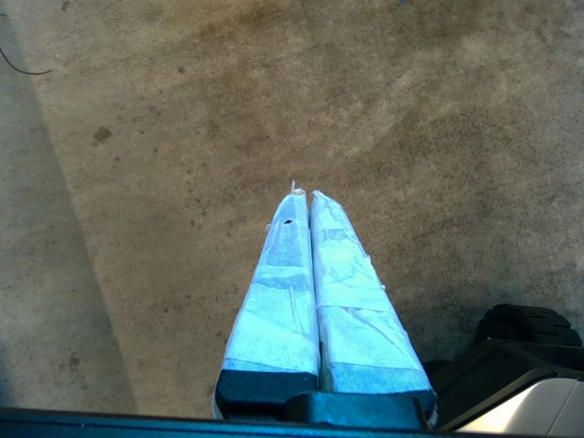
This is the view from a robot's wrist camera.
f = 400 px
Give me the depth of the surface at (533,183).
56.7 centimetres.
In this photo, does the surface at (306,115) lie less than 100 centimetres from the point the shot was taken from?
Yes.
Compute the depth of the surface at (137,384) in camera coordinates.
55.9 centimetres.
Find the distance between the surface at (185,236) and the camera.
54.4 centimetres.
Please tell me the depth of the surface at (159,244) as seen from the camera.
54.3 centimetres.
